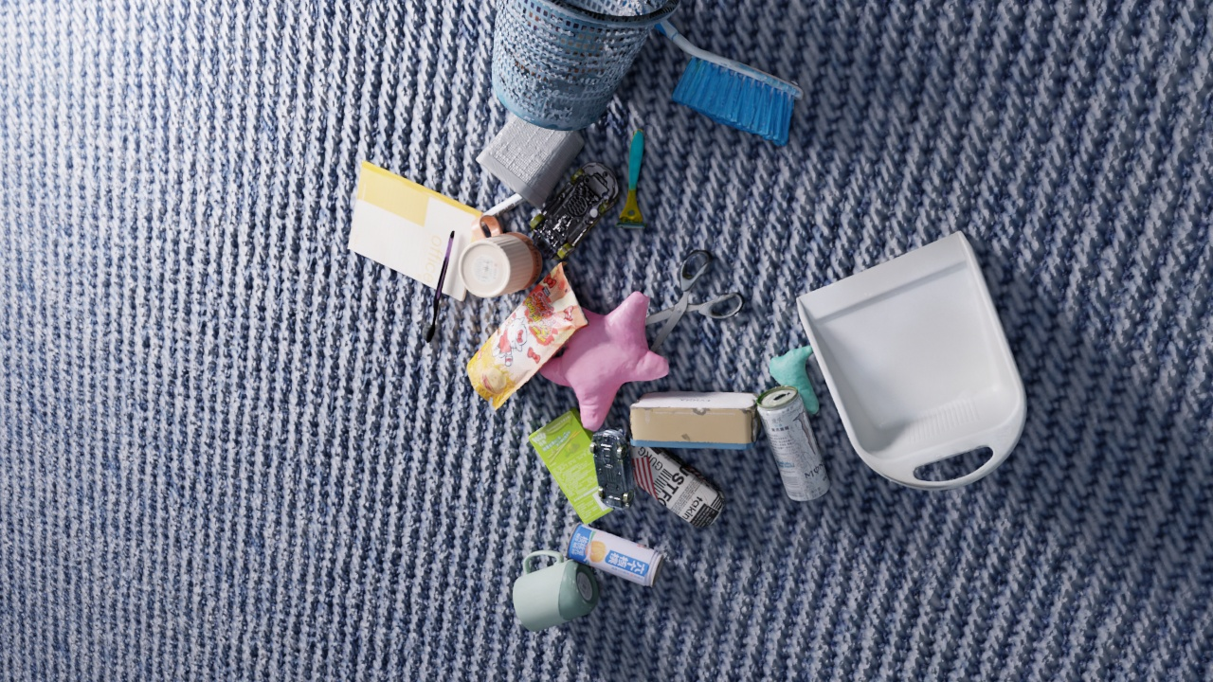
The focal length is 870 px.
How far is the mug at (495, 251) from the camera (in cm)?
120.2
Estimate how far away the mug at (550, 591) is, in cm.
129.2
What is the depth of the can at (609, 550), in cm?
126.3
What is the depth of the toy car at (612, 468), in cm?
121.5
